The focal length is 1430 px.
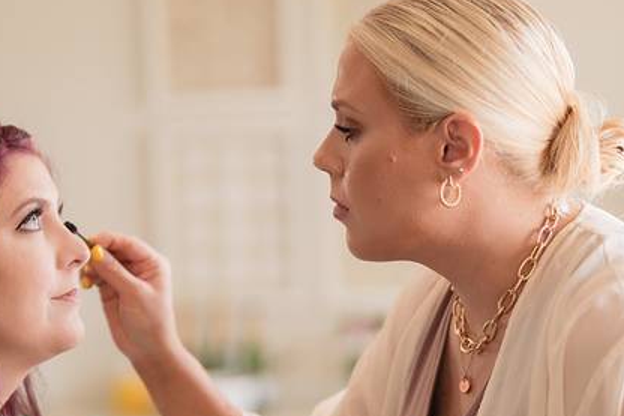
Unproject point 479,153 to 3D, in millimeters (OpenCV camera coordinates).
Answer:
(171, -55, 1474)

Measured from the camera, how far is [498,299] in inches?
62.3

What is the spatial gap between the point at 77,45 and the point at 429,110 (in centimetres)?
325

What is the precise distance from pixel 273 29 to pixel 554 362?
3.18 meters

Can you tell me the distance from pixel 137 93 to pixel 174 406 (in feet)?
8.93

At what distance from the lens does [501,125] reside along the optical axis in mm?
1471

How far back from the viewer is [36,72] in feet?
15.1

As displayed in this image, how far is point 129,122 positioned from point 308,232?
0.67 meters

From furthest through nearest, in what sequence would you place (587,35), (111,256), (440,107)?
(587,35)
(111,256)
(440,107)

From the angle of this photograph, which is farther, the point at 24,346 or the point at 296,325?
the point at 296,325

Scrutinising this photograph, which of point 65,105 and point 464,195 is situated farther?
point 65,105

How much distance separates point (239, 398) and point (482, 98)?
9.46 feet

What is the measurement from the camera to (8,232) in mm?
1516

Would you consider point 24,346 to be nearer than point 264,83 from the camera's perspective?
Yes

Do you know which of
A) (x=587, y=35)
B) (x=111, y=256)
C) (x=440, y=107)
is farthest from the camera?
(x=587, y=35)

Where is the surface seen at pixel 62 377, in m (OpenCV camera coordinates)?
(-0.81, 0.55, 4.59)

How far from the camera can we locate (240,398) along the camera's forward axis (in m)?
4.24

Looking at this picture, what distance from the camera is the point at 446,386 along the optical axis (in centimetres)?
168

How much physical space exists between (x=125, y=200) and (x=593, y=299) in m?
3.31

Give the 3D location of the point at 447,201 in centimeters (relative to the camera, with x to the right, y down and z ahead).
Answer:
(14, -1, 150)

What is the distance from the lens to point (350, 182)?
154cm

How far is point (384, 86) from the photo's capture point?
1504 millimetres

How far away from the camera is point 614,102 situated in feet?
14.3
